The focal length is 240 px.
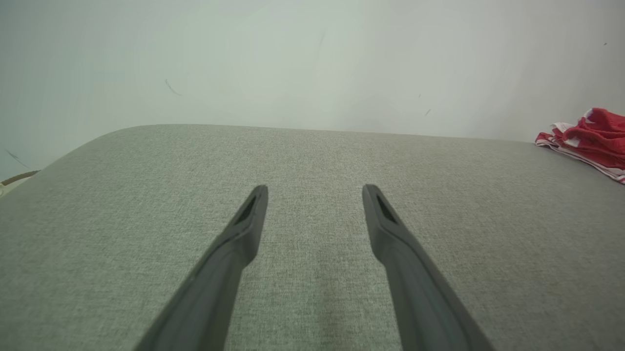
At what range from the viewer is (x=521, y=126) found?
534 mm

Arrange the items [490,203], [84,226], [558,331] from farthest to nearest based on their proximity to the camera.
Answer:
[490,203] → [84,226] → [558,331]

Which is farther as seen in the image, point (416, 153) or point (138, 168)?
point (416, 153)

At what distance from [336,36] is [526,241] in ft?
1.389

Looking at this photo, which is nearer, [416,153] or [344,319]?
[344,319]

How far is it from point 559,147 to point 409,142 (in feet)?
0.860

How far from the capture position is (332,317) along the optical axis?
0.130 metres

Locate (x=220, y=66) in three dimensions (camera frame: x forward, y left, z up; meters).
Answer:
(0.446, 0.172, 0.226)

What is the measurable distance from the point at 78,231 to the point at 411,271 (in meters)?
0.224

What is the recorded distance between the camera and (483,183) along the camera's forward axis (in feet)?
0.806

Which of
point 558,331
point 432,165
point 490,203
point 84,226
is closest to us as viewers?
point 558,331

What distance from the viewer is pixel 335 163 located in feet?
0.850

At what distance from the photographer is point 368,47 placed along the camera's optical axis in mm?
441

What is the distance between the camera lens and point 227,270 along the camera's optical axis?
0.228 ft

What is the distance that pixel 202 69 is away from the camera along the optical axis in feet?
1.463

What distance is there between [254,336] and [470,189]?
23.2cm

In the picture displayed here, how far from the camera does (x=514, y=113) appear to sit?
0.518 meters

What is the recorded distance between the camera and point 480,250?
0.170 metres

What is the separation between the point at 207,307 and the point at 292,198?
0.147 meters

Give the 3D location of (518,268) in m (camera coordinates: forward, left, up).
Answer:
(0.159, -0.147, -0.060)

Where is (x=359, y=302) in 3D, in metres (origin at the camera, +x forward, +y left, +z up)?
(0.136, -0.029, -0.069)

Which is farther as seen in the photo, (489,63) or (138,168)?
(489,63)

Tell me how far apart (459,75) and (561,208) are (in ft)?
1.188
